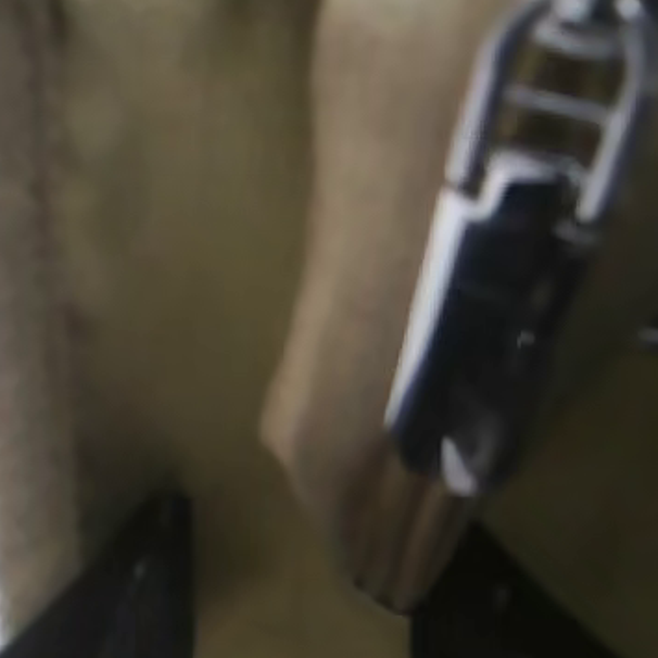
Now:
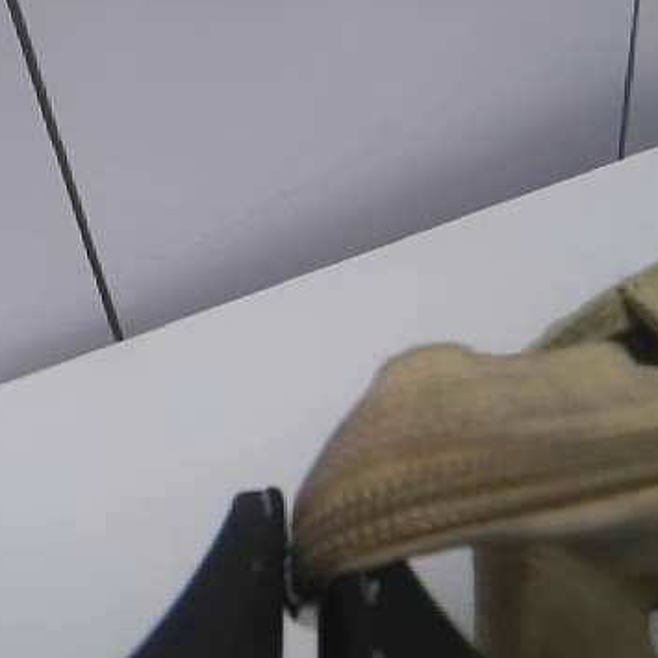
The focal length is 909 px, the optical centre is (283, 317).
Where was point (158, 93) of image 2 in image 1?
out of view
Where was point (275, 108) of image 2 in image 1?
out of view
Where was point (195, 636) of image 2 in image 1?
on the gripper
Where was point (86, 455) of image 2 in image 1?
out of view
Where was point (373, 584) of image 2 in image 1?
on the gripper
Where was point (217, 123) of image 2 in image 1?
out of view
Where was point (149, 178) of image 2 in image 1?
out of view
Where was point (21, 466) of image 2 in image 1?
out of view
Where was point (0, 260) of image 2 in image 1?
out of view
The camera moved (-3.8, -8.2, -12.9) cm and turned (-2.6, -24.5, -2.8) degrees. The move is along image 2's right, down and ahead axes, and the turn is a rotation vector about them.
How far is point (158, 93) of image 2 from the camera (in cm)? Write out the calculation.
In image 1: out of view, so can't triangulate
Depth by eye ≈ 46.7 cm
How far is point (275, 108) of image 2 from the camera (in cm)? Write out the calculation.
In image 1: out of view, so can't triangulate
Depth by eye ≈ 50.2 cm
